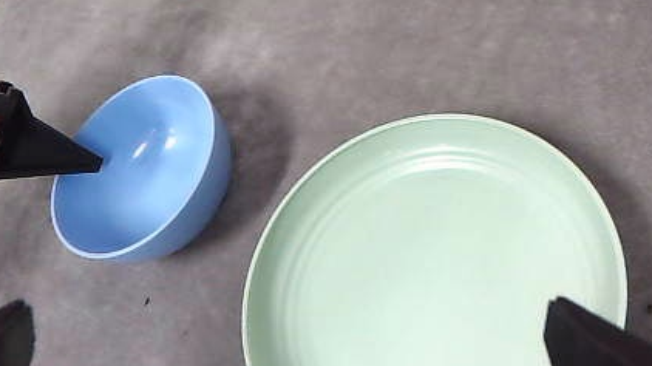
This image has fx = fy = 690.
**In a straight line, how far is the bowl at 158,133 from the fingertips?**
0.406 m

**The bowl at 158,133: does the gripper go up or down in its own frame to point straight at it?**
Down

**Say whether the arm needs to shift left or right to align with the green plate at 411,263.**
Right

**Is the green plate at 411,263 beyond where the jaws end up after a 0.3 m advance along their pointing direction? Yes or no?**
No

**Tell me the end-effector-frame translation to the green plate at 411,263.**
0.067 m right, 0.123 m down, 0.231 m forward

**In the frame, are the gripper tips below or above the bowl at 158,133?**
Below

